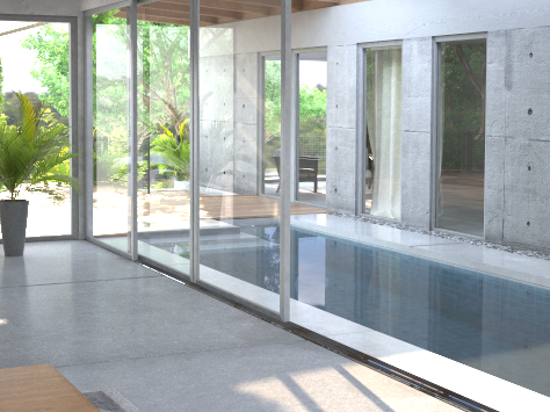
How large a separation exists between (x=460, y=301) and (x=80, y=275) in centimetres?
358

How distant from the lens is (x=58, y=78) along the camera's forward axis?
12127 millimetres

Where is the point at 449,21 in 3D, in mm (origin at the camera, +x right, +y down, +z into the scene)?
(2152, -2278, 12689)

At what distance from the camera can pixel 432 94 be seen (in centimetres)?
1313

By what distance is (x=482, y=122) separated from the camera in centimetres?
1235

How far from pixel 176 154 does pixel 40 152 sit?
156 centimetres

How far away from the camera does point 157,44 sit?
33.4 feet

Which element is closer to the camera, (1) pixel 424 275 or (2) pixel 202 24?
(2) pixel 202 24

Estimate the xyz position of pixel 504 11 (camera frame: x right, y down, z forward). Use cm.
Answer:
(261, -223, 1177)

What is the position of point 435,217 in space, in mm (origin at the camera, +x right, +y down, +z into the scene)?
(2052, 143, 13280)

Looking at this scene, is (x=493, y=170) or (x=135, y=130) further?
(x=493, y=170)

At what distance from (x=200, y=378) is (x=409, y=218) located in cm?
773

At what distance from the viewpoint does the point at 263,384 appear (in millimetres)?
6229

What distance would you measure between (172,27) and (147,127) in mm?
1203

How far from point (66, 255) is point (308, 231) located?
3.78 meters

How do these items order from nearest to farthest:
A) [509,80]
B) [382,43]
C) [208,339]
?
[208,339] < [509,80] < [382,43]

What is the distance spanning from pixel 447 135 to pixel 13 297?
6.30 metres

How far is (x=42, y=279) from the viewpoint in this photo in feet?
31.8

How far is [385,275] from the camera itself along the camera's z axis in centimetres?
1041

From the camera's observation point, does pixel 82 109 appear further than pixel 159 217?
Yes

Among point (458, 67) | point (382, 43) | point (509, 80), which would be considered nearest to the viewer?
point (509, 80)

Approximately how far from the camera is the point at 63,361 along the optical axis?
670cm

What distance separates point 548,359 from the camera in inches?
282
